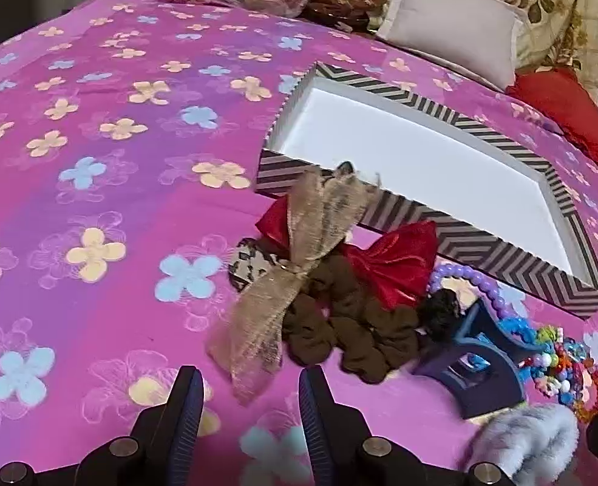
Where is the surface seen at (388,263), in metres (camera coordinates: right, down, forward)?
(0.053, 0.012, 0.218)

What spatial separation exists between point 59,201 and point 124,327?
121mm

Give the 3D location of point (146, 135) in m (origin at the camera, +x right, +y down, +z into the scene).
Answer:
(-0.132, -0.098, 0.301)

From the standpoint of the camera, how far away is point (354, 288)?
0.203 m

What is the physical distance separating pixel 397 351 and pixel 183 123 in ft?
0.877

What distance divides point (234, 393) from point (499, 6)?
49.14 inches

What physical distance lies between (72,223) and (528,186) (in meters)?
0.486

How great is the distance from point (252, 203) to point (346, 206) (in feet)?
0.317

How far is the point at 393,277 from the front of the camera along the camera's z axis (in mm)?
214

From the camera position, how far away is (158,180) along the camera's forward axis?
264 mm

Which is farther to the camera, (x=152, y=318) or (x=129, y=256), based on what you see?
(x=129, y=256)

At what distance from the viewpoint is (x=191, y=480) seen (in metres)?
0.136

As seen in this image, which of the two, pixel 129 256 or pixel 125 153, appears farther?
pixel 125 153

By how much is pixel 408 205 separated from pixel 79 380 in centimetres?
22.6

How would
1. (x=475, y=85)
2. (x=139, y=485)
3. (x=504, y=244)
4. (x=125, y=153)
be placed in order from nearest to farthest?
(x=139, y=485) < (x=504, y=244) < (x=125, y=153) < (x=475, y=85)

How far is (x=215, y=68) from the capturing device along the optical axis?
43.2cm

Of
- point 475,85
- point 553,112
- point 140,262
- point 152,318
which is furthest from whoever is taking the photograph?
point 553,112

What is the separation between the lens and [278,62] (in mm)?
481

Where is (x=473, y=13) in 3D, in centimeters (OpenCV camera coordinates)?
(51.5, -65.9, 83.6)

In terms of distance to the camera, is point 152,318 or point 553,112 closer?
point 152,318

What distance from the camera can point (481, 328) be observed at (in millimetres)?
161

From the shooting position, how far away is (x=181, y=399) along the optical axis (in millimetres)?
91

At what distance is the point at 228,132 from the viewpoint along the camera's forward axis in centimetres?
32.5
